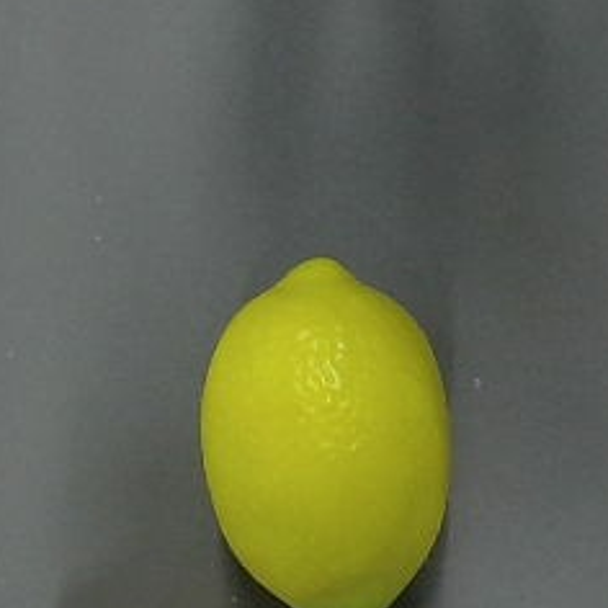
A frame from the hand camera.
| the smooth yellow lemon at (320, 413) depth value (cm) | 28.4 |
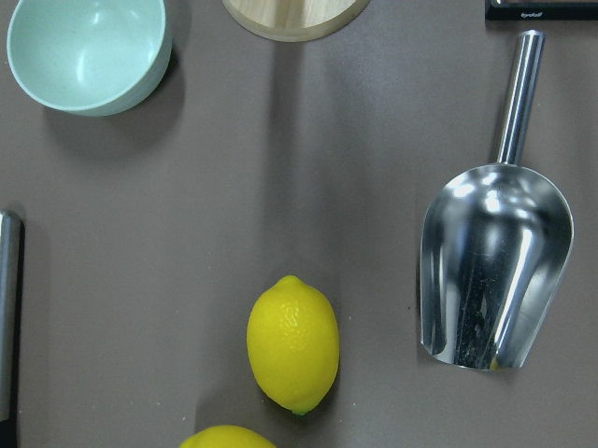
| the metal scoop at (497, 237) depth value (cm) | 30.4 |
